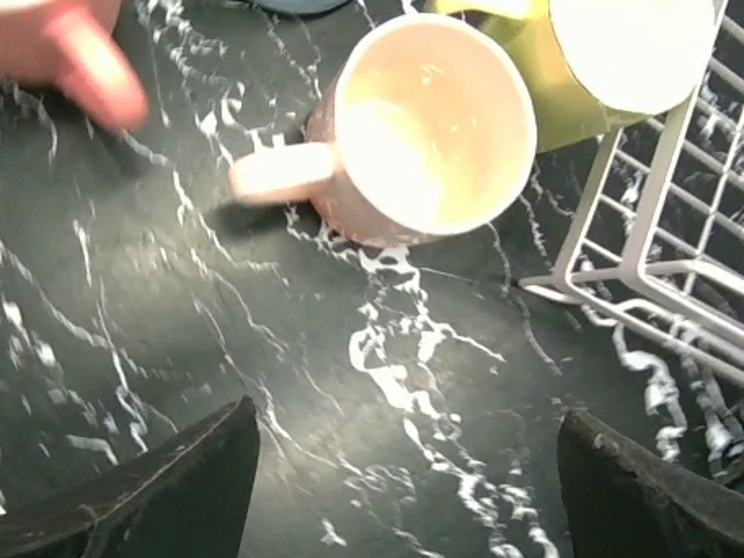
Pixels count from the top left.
Does 30cm of forward motion overshoot the peach mug located at 425,129, in terms of where the gripper's fingertips end up? True or false?
=> True.
Thinking about the pink mug located at 0,7, would the peach mug located at 425,129 need to go farther away from the camera or closer to the camera to end up in the same spot?
=> Closer.
Which lateral direction should the end effector move to get clear of the pink mug located at 0,7?
=> Right.
Horizontal direction for moving the peach mug located at 425,129 to the pink mug located at 0,7? (left/right)
=> Left.
